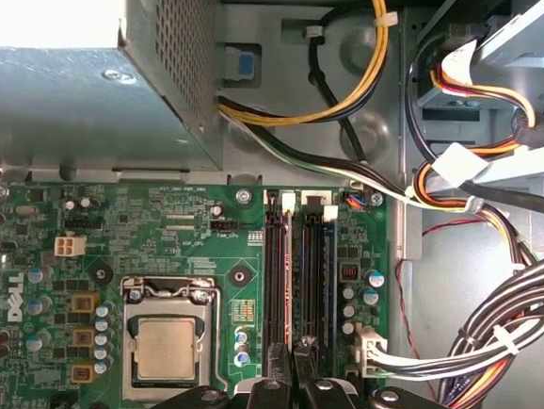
Give the depth of the processor at (x=166, y=347) relative to the camera. In metres, please. Leave out the unit.

0.194

Could you figure out which of the grey power supply box at (x=62, y=104) and the spot at pixel (x=132, y=223) is farther away?

spot at pixel (x=132, y=223)

For this image, determine the depth of the motherboard at (x=176, y=227). In metres, please. Leave out the unit.

0.203

Estimate the distance from the camera to the spot at pixel (x=252, y=155). In metres, please. Leave out the unit.

0.216

distance camera the spot at pixel (x=313, y=196)
In metres, please. Leave out the unit.

0.194

